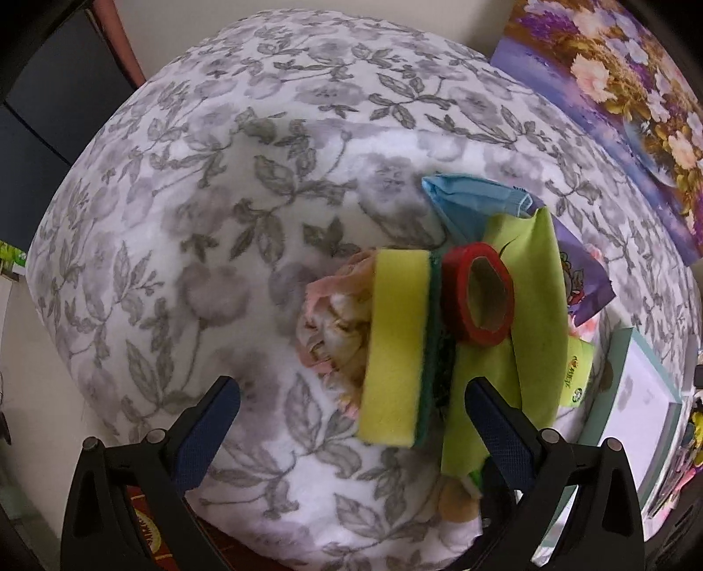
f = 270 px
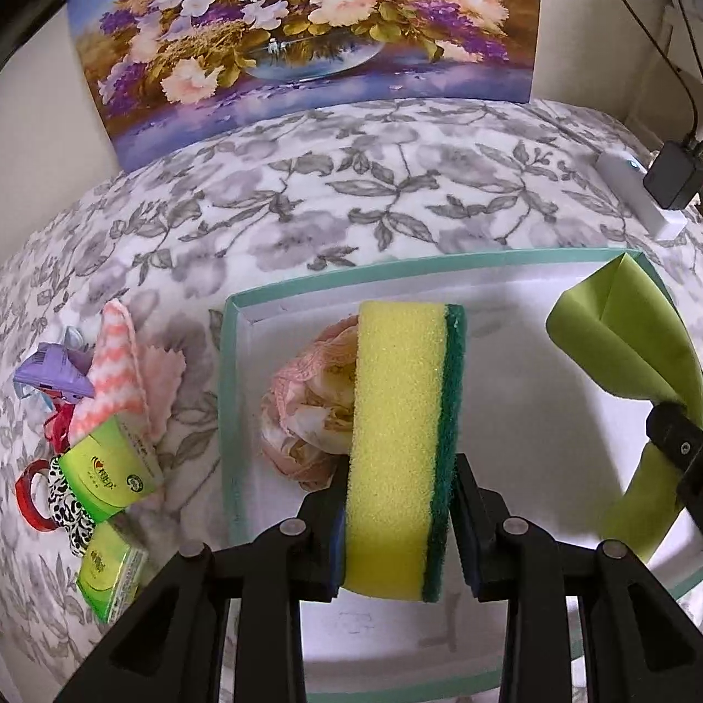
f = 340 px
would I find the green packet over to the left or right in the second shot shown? Left.
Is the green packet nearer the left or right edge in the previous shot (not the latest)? Right.
